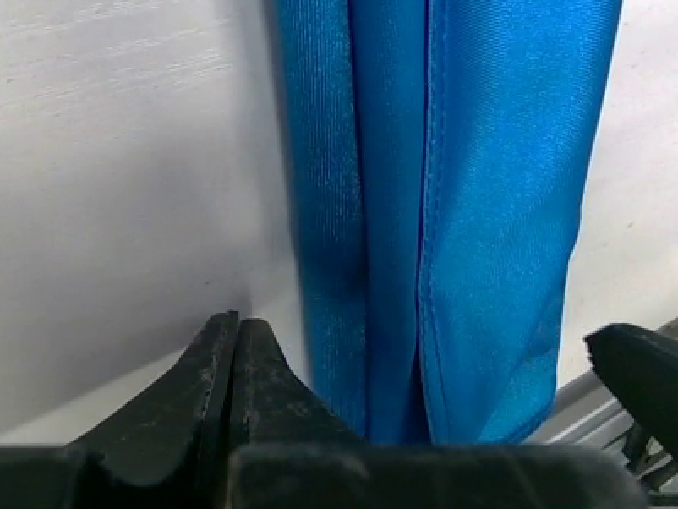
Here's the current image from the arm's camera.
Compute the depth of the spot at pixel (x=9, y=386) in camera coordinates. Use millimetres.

126 millimetres

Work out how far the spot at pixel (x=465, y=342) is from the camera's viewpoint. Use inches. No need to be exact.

7 inches

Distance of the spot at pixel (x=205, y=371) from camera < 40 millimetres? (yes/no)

No

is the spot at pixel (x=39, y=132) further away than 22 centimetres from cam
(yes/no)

No

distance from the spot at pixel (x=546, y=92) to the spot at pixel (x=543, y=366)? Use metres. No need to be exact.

0.10 metres

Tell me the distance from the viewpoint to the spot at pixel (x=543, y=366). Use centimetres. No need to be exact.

22 centimetres

